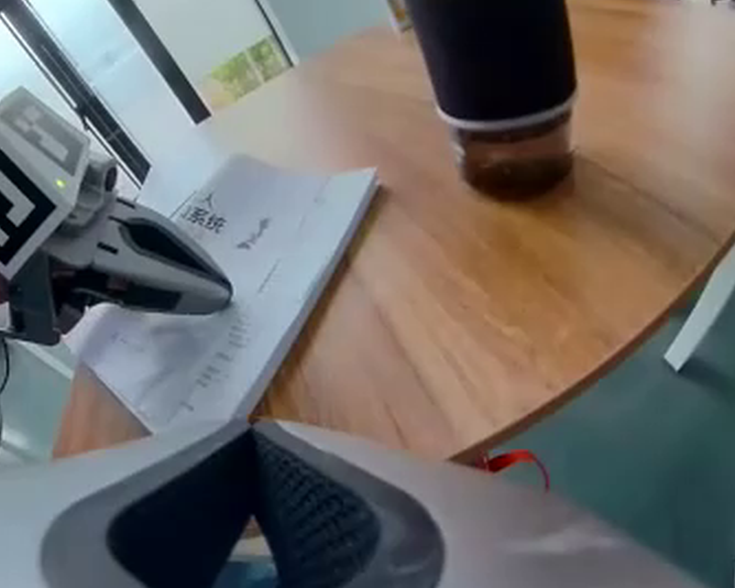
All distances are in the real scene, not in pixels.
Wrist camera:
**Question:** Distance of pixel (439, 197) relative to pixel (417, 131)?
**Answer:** 0.117 metres

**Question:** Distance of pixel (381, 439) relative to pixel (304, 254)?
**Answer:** 0.143 metres

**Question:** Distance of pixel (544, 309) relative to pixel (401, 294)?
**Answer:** 0.080 metres

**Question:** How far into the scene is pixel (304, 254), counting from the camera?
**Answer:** 0.247 metres

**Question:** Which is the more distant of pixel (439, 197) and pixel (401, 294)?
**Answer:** Pixel (439, 197)

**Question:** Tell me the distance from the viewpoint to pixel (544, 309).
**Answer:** 0.178 metres

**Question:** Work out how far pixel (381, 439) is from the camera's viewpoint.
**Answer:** 0.159 metres

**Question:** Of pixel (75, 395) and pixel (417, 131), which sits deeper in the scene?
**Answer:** Pixel (417, 131)

